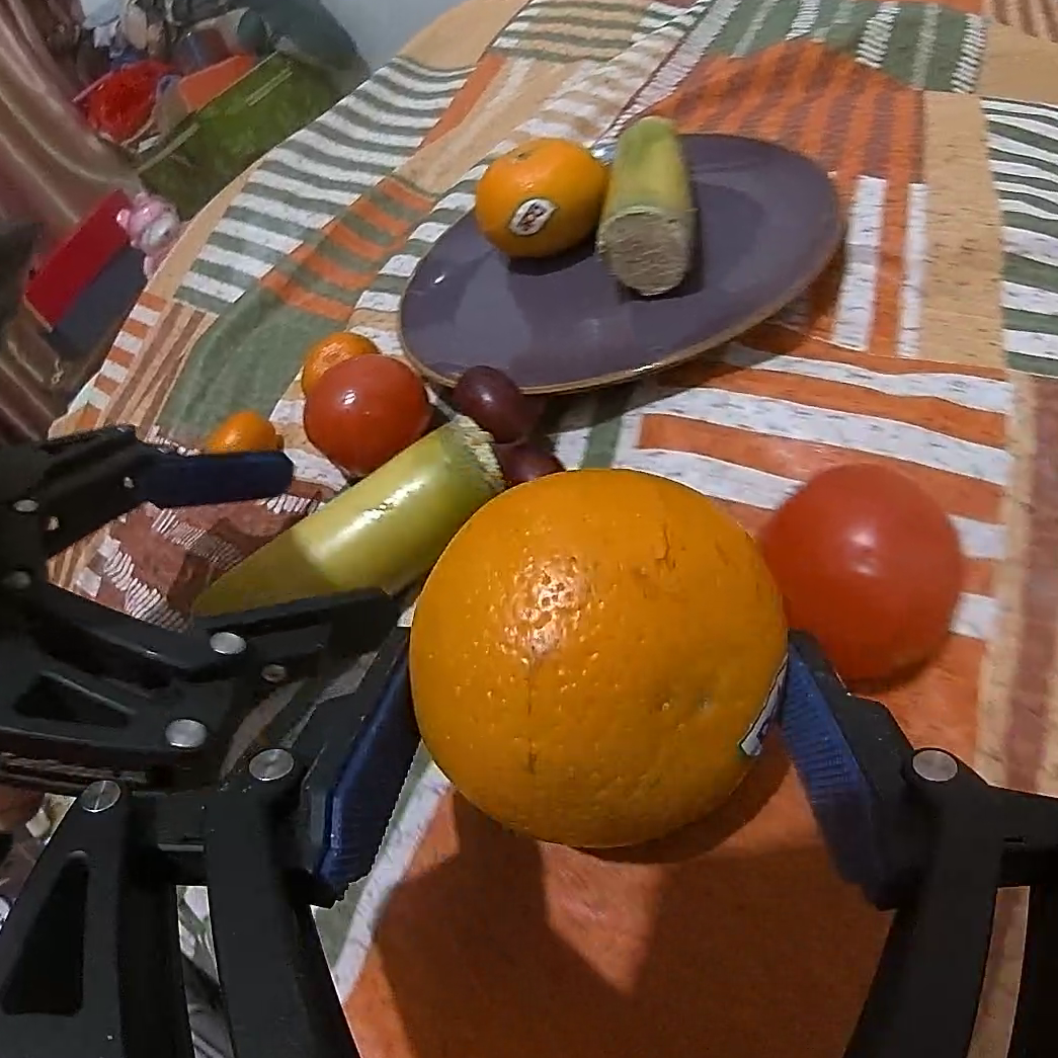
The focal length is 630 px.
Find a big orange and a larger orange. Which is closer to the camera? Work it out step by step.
Big orange: pixel (540, 197), depth ≈ 24.5 cm
Larger orange: pixel (595, 655), depth ≈ 8.3 cm
Comparison: 8.3 < 24.5
Closer: larger orange
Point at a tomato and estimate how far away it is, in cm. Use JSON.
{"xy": [866, 559], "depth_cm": 12.2}
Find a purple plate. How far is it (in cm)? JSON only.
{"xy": [556, 321], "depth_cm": 24.6}
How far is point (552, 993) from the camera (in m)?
0.10
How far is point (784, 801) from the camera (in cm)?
12.2
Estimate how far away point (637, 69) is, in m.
0.35
